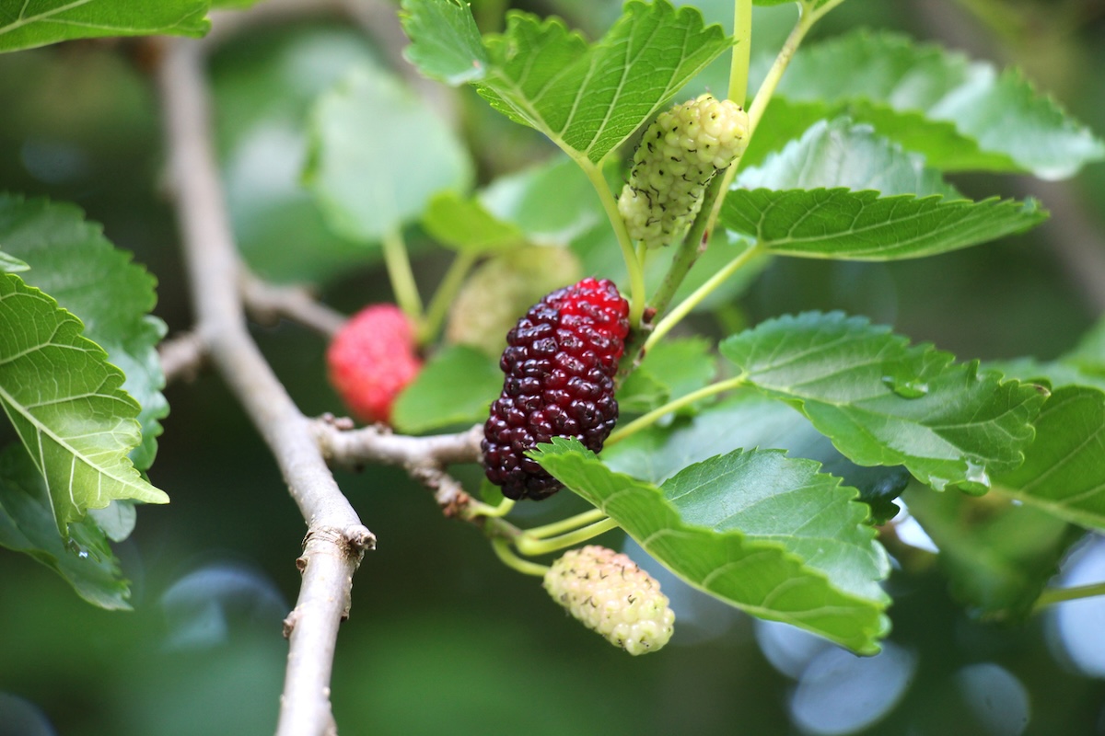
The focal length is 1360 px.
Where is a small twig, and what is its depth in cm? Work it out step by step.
Position in the image: (407, 455)
Edge pixels: (314, 430), (477, 460)
Size in the image = √((477 - 314)² + (460 - 430)²) = 166 px
Actual size ≈ 2.0 cm
Distance from the camera = focal length × actual size / size in the image = 1360 × 2.0 / 166 = 16.4 cm
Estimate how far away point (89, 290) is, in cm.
16.6
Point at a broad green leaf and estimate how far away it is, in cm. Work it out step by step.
Position in the image: (739, 553)
Edge pixels: (534, 454), (885, 619)
Size in the image = √((885 - 534)² + (619 - 454)²) = 388 px
Actual size ≈ 3.7 cm
Distance from the camera = focal length × actual size / size in the image = 1360 × 3.7 / 388 = 13.0 cm
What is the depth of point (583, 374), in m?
0.150
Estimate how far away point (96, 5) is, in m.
0.148
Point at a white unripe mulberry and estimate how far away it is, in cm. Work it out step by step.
Position in the image: (680, 166)
Edge pixels: (631, 236), (726, 99)
Size in the image = √((726 - 631)² + (236 - 99)²) = 167 px
Actual size ≈ 1.7 cm
Distance from the camera = focal length × actual size / size in the image = 1360 × 1.7 / 167 = 13.8 cm
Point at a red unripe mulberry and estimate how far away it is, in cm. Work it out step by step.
Position in the image: (556, 382)
Edge pixels: (505, 494), (602, 281)
Size in the image = √((602 - 505)² + (494 - 281)²) = 234 px
Actual size ≈ 2.6 cm
Distance from the camera = focal length × actual size / size in the image = 1360 × 2.6 / 234 = 15.1 cm
